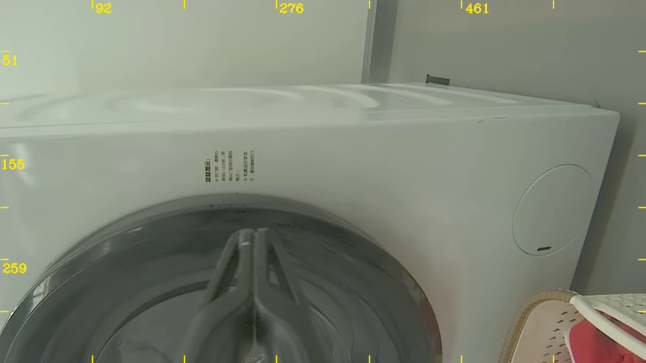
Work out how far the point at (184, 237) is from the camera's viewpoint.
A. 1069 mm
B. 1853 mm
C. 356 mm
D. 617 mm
C.
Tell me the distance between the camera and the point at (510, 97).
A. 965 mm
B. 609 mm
B.
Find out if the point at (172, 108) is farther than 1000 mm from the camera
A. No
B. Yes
A.
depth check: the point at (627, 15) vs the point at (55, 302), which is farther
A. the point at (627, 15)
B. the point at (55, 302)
A.
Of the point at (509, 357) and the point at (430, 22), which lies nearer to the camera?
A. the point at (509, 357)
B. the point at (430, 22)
A.
